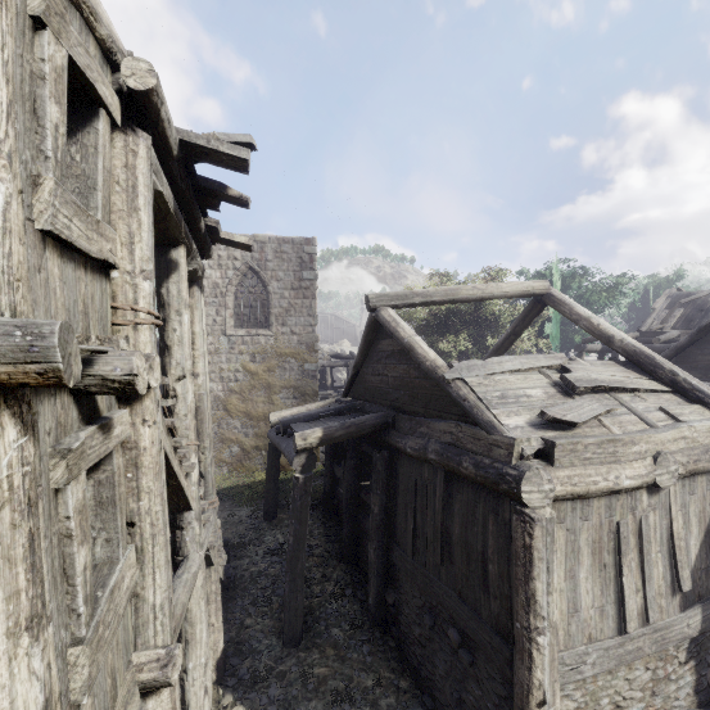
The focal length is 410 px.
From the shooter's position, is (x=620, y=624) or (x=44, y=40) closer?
(x=44, y=40)

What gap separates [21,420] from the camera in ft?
6.79

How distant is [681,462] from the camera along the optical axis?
625 centimetres

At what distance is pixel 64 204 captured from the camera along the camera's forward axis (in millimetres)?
2772

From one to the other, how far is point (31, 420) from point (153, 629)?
2842mm

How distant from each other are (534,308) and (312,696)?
34.3 feet

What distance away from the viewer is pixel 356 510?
37.5 ft

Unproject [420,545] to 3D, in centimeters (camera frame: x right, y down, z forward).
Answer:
(130, 376, 793)

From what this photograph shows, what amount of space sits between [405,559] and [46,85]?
8.87m

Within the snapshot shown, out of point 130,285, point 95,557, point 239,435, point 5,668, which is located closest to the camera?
point 5,668

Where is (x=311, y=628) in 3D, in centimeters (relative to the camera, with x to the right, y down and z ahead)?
(-100, 636, 939)

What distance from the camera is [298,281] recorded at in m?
19.1

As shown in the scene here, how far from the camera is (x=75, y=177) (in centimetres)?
356

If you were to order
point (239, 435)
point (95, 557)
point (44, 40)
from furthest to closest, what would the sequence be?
point (239, 435) > point (95, 557) > point (44, 40)

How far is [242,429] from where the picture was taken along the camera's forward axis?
60.6ft

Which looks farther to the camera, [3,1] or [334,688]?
[334,688]

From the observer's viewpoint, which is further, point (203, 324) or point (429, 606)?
point (203, 324)

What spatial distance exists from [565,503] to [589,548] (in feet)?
2.64

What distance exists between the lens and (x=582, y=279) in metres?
33.2

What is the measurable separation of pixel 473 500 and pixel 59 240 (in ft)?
20.0

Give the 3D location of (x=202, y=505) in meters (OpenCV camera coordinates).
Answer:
(-2.51, 2.49, 6.84)

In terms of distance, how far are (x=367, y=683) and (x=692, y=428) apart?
25.3 feet

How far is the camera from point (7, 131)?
215 centimetres
